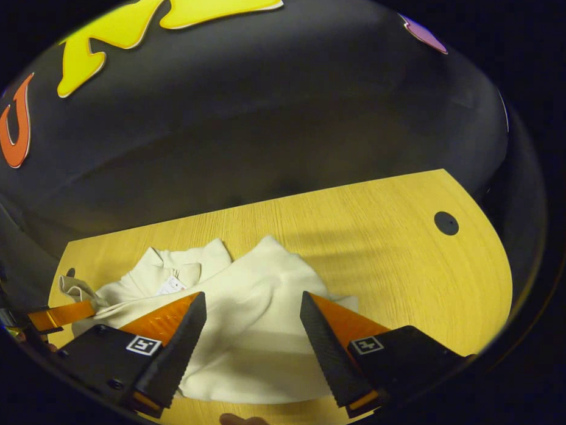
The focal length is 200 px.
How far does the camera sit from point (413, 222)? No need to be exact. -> 30 cm.
